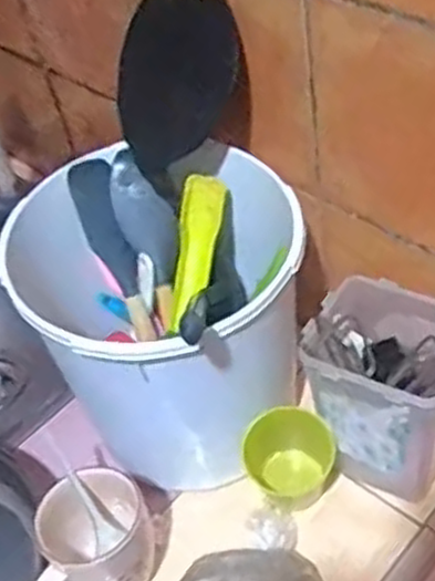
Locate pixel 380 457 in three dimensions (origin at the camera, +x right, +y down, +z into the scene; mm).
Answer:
(142, 146, 689)

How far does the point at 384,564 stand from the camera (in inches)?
27.52

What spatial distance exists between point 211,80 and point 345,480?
0.381m

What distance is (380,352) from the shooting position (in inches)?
26.67

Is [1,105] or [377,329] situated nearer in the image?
[377,329]

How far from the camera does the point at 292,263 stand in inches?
24.07

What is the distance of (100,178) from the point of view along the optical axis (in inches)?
29.58

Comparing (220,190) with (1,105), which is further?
(1,105)

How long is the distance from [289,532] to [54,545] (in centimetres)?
19.9

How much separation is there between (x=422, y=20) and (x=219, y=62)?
0.206 m

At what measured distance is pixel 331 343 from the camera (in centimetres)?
63.1

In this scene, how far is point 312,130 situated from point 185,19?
137 millimetres

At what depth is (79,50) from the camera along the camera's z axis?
92.6 centimetres

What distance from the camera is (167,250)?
755mm

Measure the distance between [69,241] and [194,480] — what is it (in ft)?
0.831

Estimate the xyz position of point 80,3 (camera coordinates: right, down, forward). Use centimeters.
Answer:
(-14.3, -30.3, 87.5)

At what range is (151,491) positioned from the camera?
0.758 metres

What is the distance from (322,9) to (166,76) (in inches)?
6.49

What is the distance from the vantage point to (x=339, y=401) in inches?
25.40

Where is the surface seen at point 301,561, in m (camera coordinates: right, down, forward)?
(0.068, 0.219, 0.643)
